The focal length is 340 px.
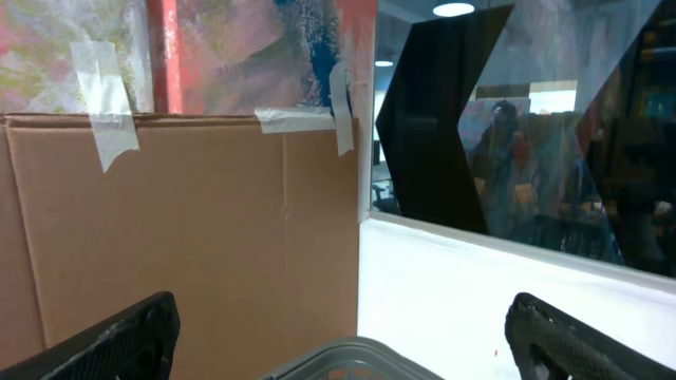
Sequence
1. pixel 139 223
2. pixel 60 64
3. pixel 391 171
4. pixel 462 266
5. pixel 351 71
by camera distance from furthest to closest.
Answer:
pixel 391 171 → pixel 351 71 → pixel 462 266 → pixel 139 223 → pixel 60 64

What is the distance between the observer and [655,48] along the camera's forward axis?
490mm

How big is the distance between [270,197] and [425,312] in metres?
0.431

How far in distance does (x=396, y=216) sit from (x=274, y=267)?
32.0 cm

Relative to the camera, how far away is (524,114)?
617 millimetres

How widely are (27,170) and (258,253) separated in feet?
1.159

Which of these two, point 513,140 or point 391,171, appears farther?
point 391,171

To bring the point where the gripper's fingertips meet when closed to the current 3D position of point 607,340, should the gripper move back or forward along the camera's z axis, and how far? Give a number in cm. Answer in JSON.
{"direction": "back", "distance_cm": 2.9}

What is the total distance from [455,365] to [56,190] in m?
0.770

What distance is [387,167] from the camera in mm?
844

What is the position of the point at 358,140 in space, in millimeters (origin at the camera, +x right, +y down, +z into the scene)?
(42, -115, 807)

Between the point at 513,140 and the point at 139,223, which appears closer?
the point at 139,223

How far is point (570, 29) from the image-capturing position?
554mm

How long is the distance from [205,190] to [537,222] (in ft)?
1.920

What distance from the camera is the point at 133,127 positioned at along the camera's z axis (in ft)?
1.535

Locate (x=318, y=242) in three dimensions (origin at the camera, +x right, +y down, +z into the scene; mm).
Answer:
(-48, 114, 753)

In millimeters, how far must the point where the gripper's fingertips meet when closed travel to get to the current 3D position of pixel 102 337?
55

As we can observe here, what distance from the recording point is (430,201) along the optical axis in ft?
2.531

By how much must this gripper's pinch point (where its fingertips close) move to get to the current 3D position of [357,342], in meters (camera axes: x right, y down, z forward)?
(0.026, 0.196, 0.419)

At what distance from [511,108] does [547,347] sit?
644 mm

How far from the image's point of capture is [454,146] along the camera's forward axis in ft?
2.352

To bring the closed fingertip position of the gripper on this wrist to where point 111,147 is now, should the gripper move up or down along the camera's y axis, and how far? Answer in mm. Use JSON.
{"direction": "up", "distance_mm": 91}

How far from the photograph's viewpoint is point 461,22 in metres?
0.676

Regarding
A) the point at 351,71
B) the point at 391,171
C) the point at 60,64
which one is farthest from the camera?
the point at 391,171

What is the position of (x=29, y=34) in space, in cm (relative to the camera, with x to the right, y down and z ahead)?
(-35.5, -17.7, 38.8)

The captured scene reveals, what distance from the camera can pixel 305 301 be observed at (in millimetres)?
748

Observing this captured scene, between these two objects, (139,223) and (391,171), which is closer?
(139,223)
